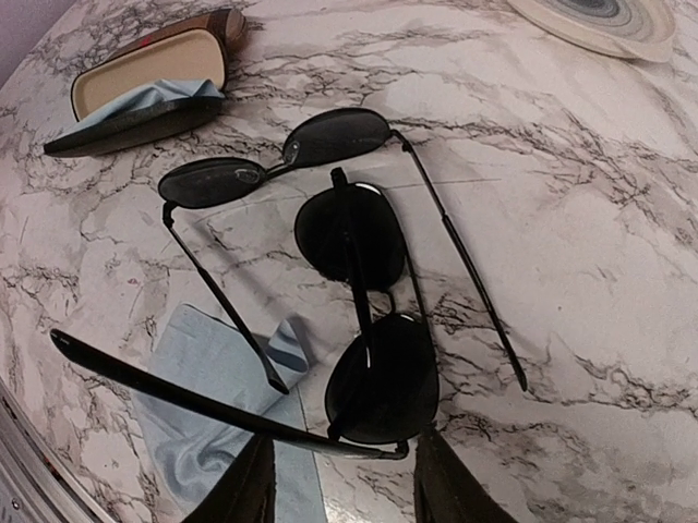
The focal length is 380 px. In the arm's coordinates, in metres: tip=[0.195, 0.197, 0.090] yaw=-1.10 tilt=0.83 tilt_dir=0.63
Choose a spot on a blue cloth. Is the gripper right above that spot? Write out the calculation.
Blue cloth: at (164, 96)
Spot straight below the gripper: (370, 428)
Error right in the picture ≈ -0.119 m
Error up in the picture ≈ 0.188 m
Picture right, in the arm's axes = (cos(yaw), sin(yaw)) = (cos(-1.10), sin(-1.10)) = (0.454, -0.891)
Picture up, in the arm's axes = (-sin(yaw), cos(yaw)) = (0.891, 0.454)
Move = error right × picture right + error up × picture up = -0.119 × (0.454, -0.891) + 0.188 × (0.891, 0.454) = (0.113, 0.191) m
New position = tip + move = (0.195, 0.197) + (0.113, 0.191) = (0.308, 0.388) m
Distance to move = √(0.113² + 0.191²) = 0.222 m
Lined up (within 0.02 m)? 0.222 ≥ 0.02, so no
